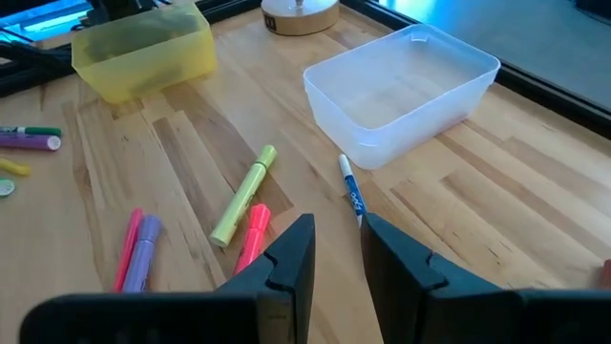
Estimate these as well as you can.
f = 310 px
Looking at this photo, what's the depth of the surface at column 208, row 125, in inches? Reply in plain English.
Measured from the camera, the surface at column 208, row 125 is 15.8 inches away.
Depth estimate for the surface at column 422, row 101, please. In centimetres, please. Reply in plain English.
Relative to the camera, the surface at column 422, row 101 sits at a depth of 39.2 centimetres.
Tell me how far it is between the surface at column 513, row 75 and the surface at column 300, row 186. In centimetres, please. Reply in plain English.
The surface at column 513, row 75 and the surface at column 300, row 186 are 30.6 centimetres apart.
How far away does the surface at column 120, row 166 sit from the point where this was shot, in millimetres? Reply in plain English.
The range from the camera to the surface at column 120, row 166 is 367 millimetres.
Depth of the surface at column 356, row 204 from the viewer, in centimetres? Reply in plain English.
The z-distance from the camera to the surface at column 356, row 204 is 29.5 centimetres.
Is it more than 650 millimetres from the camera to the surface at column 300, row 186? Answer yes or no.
No
